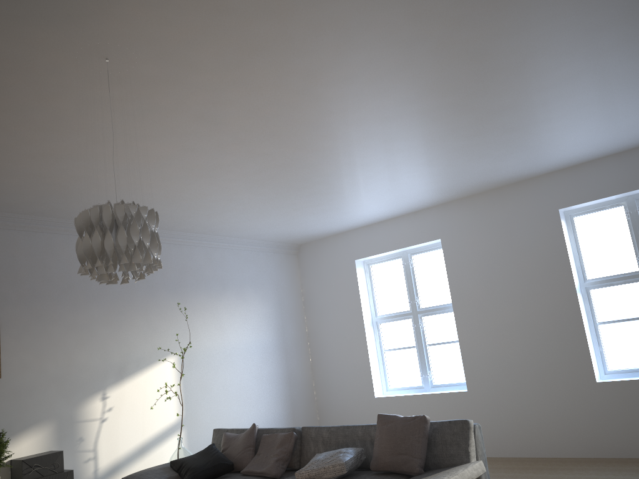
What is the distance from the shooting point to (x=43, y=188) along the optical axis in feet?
13.6

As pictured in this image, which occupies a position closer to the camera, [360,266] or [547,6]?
[547,6]

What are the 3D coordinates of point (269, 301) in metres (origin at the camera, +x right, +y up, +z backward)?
(-0.64, -0.68, -7.00)

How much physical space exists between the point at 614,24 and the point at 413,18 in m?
1.15

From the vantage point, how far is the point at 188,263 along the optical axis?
6.11m

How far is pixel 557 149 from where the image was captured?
491 cm

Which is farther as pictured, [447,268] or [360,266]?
[360,266]

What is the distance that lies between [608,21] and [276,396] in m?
5.28

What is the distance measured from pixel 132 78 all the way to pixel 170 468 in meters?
3.20

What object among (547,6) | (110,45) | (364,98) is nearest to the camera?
(110,45)

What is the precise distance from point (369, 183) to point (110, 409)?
3.15 meters

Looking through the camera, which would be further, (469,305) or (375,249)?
(375,249)

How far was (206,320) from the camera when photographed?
20.1 ft

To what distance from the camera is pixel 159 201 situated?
191 inches

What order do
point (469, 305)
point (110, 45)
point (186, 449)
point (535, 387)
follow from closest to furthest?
point (110, 45), point (186, 449), point (535, 387), point (469, 305)

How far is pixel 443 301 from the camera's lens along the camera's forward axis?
6.55 meters

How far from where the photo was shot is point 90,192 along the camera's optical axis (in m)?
4.38

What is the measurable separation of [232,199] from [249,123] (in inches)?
65.1

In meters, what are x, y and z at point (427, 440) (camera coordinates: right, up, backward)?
(0.73, -1.30, -3.74)

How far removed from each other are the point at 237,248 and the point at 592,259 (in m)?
3.93

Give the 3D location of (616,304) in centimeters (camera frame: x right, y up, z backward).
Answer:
(292, -55, -543)

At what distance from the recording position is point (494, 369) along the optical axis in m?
5.87

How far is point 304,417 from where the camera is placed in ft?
23.1
